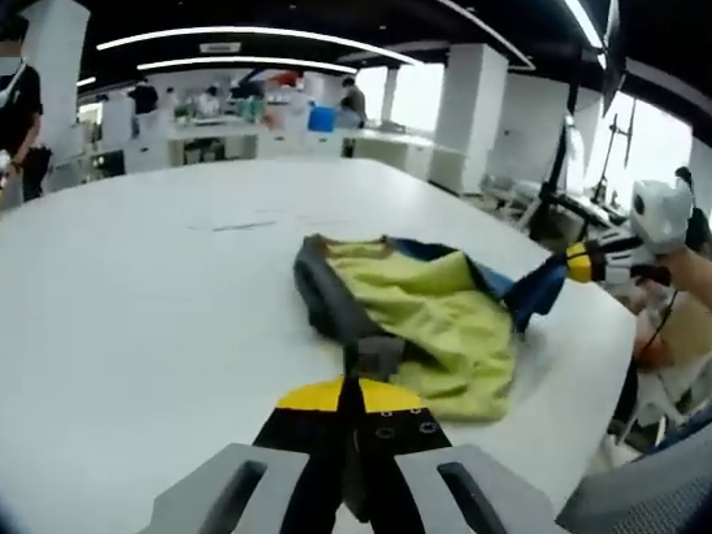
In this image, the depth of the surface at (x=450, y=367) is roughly 231 millimeters.
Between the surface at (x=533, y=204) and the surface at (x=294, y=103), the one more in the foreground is the surface at (x=533, y=204).
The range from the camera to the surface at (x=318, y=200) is 623 millimeters.
